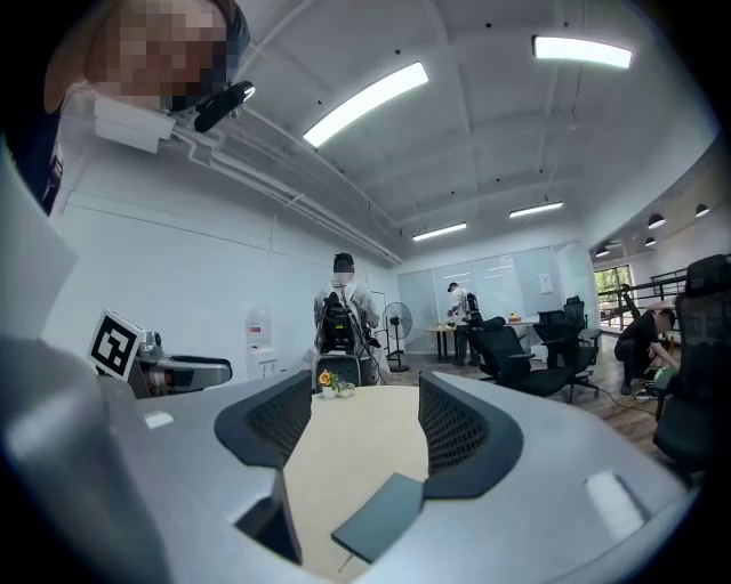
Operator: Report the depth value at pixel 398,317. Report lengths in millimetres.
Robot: 3505 millimetres
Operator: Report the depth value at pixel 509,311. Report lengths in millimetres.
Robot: 3400 millimetres
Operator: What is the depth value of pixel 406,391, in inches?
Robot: 33.0 inches
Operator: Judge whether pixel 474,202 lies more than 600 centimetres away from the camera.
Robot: no
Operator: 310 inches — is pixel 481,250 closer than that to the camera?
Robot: yes
